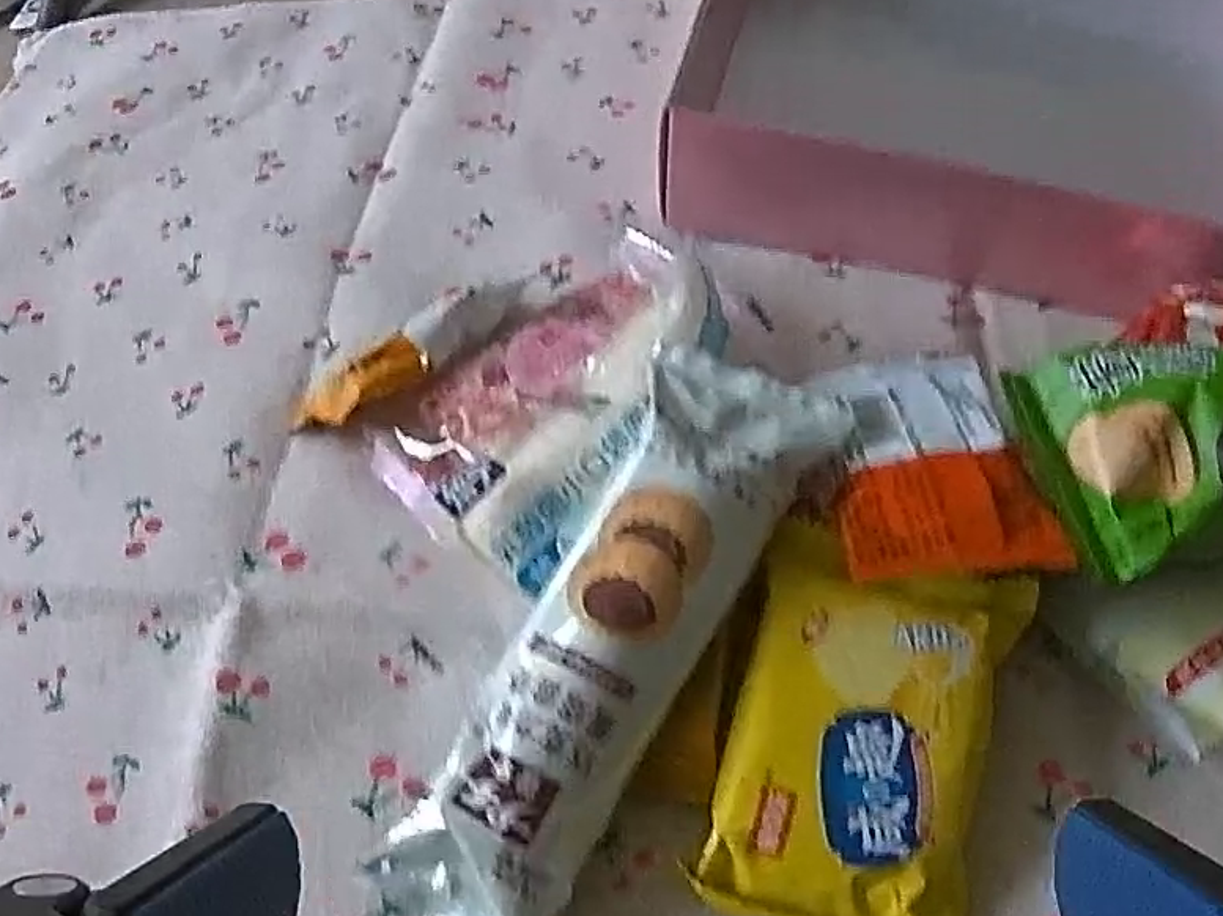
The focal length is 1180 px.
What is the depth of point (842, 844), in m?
0.227
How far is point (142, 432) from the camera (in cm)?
31.0
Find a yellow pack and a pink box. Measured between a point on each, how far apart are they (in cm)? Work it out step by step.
Yellow pack: at (864, 702), depth: about 24.0 cm
Pink box: at (943, 90), depth: about 41.0 cm
Gap across the image: about 21.2 cm
Depth gap = 41.0 - 24.0 = 17.0 cm
Total distance = sqrt(gap across the image^2 + depth gap^2) = sqrt(21.2^2 + 17.0^2) = 27.2 cm
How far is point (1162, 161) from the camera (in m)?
0.398
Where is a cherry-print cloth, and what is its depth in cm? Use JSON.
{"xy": [87, 609], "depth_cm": 27.5}
